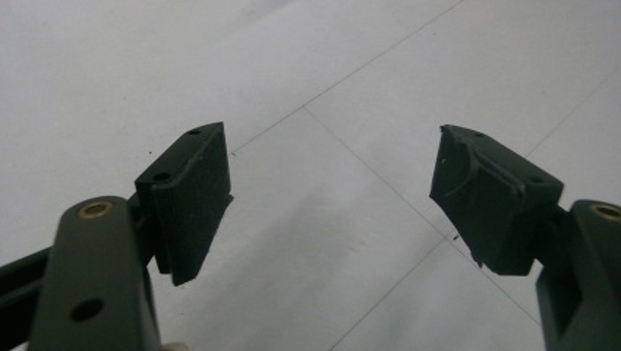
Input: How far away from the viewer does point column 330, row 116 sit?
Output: Approximately 161 mm.
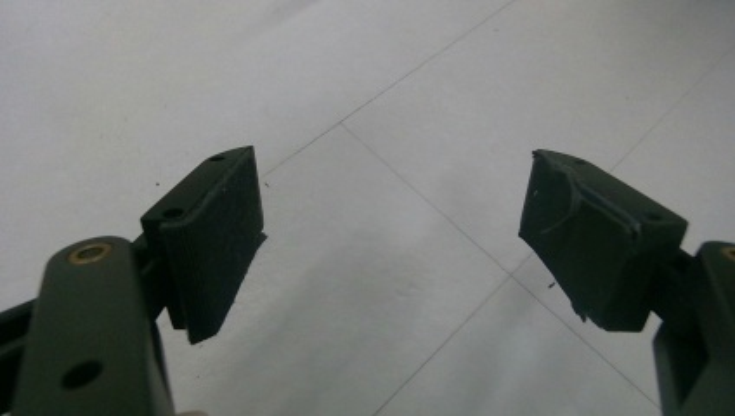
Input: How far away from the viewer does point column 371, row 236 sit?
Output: Approximately 136 mm.
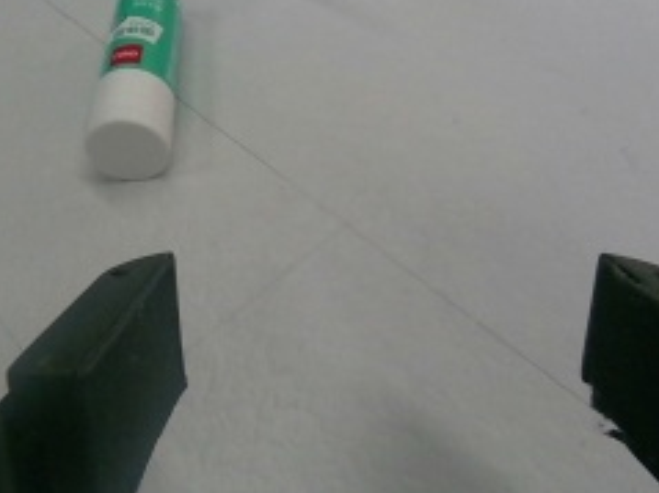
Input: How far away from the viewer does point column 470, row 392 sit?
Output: Approximately 151 mm.
